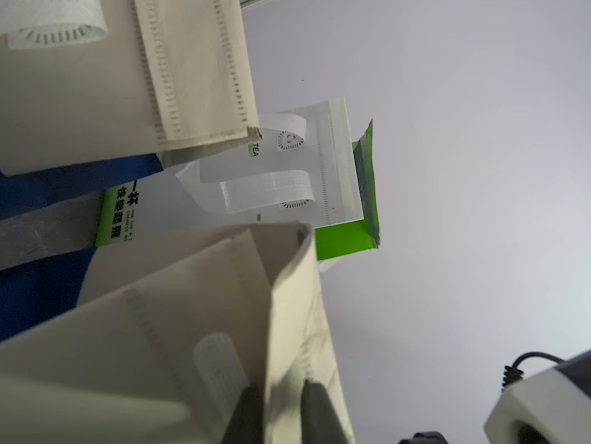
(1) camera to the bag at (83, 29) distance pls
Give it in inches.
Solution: The camera is 5 in from the bag at (83, 29).
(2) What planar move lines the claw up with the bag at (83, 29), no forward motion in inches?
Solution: 2 in to the left and 3 in up in the gripper's frame.
